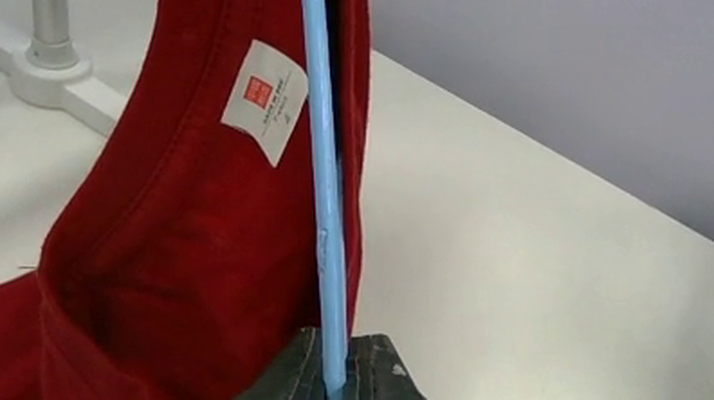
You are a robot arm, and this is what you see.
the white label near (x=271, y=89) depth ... 17.9 cm
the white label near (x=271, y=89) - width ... 1.9 cm
